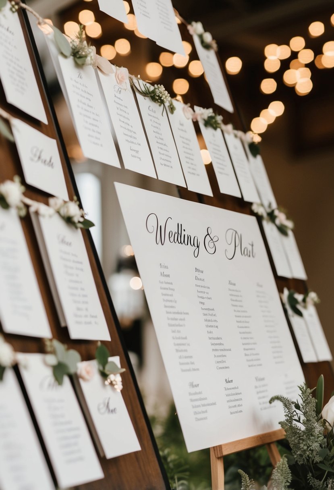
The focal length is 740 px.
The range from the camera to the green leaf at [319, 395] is 161 cm.
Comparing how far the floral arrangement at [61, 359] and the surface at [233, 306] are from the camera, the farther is the surface at [233, 306].
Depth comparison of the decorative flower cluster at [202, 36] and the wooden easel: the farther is the decorative flower cluster.
